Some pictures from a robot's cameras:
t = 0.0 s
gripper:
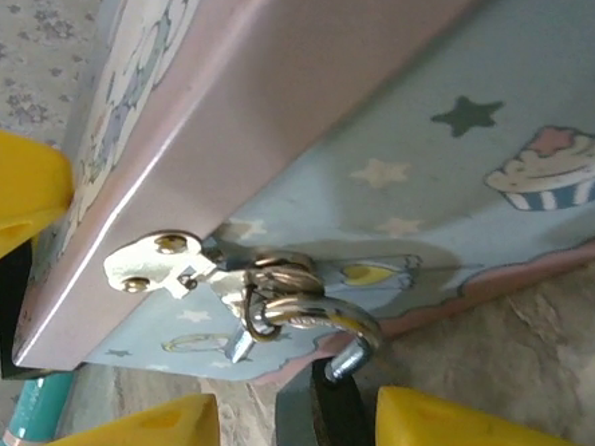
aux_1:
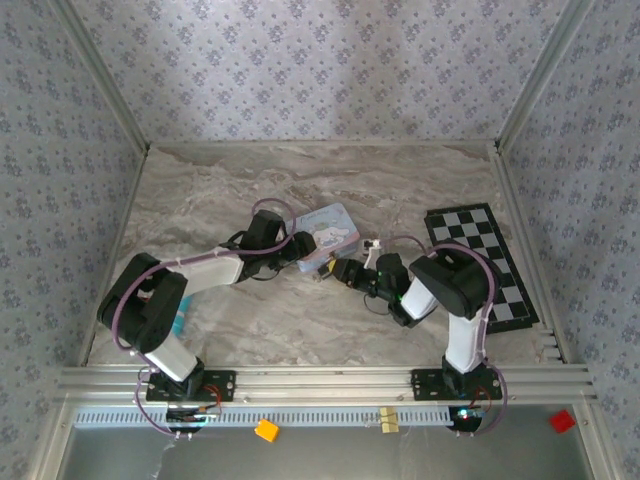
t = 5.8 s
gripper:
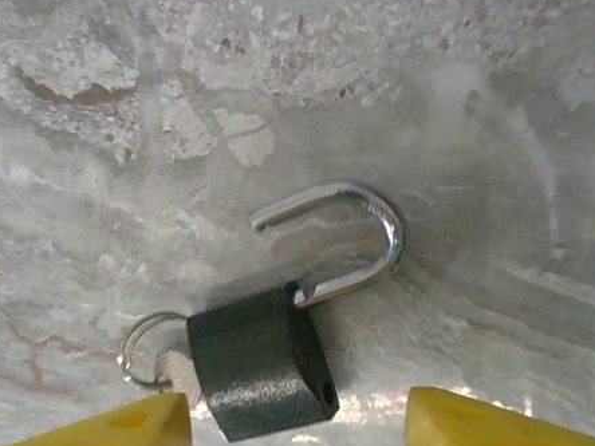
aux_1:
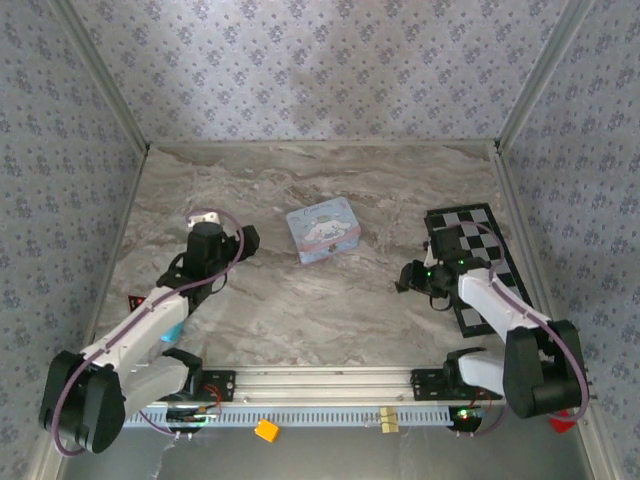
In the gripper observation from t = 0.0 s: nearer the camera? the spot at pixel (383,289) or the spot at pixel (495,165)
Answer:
The spot at pixel (495,165)
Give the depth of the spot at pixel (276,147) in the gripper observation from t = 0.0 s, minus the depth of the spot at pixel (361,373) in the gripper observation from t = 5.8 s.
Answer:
-58 millimeters
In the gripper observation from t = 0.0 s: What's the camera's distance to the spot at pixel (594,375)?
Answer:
83 millimeters
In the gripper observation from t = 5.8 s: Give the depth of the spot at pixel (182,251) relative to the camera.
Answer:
134 millimeters
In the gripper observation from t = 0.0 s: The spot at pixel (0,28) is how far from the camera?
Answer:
614 millimeters
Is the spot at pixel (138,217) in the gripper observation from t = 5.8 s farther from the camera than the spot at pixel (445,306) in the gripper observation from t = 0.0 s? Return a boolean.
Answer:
True
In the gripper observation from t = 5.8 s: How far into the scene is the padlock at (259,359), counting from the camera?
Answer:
115 millimeters
